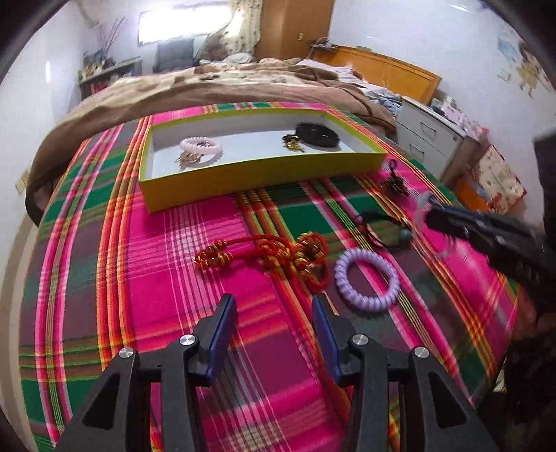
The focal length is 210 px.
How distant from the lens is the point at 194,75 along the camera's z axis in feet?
2.679

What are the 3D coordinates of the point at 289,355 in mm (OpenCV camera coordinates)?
(8, 64, 110)

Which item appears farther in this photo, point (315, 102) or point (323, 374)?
point (315, 102)

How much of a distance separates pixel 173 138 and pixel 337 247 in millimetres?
247

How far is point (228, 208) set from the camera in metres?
0.176

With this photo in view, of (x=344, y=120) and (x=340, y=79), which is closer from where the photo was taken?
(x=344, y=120)

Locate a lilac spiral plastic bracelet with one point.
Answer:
(367, 280)

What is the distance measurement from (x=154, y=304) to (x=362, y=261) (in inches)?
6.05

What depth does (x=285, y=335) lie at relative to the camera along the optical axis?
11.8 centimetres

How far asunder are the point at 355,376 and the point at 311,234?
106 millimetres

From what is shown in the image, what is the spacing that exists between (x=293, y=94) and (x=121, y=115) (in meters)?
0.647

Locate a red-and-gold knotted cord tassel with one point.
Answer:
(275, 256)

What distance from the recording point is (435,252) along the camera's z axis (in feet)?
0.578

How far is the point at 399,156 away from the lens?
31.2 cm

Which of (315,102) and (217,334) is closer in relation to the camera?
(217,334)

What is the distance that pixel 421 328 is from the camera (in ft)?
0.409

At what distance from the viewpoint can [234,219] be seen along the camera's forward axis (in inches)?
6.66

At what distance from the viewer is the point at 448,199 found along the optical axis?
0.256m

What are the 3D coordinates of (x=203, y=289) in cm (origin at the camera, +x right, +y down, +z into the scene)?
(-4.6, 2.9, 12.9)
